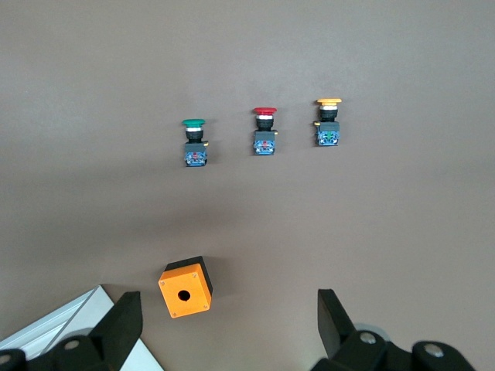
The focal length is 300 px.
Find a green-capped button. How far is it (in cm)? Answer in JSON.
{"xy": [193, 123], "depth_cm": 48.9}
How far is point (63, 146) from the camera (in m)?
0.52
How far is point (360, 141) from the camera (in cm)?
52.7
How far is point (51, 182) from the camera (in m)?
0.53
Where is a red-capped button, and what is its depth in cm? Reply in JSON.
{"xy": [264, 111], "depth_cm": 48.8}
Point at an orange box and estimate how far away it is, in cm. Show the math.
Pixel: (184, 282)
Edges: (179, 261), (192, 313)
Size in the image = √((192 − 179)² + (313 − 261)²) = 54 px
Actual size ≈ 9.4 cm
Distance from the camera = focal length × actual size / size in the image = 300 × 9.4 / 54 = 52.2 cm
